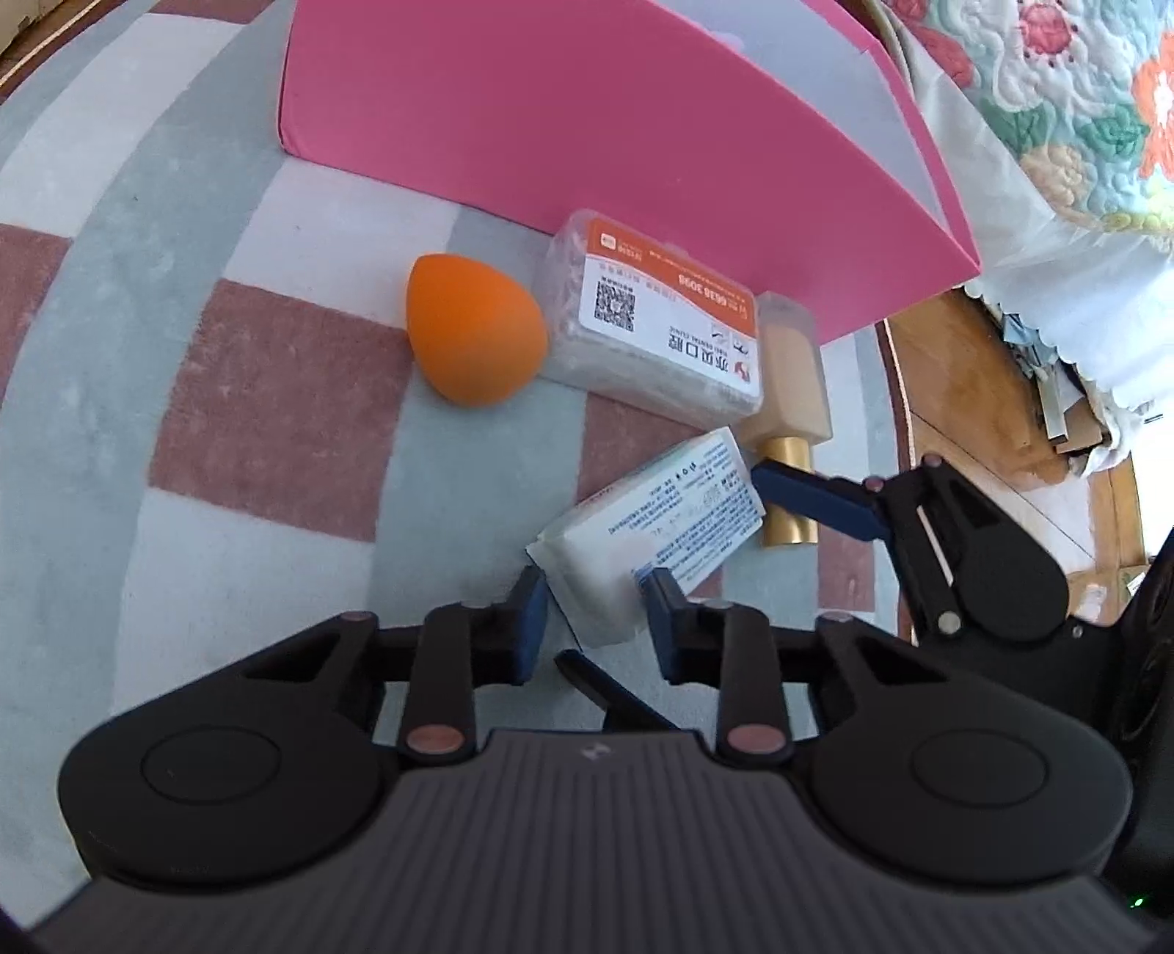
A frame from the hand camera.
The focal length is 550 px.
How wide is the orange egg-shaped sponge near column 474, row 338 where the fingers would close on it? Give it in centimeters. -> Close to 4.1 centimeters.
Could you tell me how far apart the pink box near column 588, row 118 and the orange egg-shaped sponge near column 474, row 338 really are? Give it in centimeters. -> Just about 7.9 centimeters.
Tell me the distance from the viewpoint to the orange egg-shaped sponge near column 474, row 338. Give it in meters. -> About 0.146 meters from the camera.
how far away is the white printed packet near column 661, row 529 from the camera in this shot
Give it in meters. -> The white printed packet near column 661, row 529 sits about 0.169 meters away.
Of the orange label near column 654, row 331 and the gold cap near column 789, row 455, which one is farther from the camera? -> The gold cap is farther.
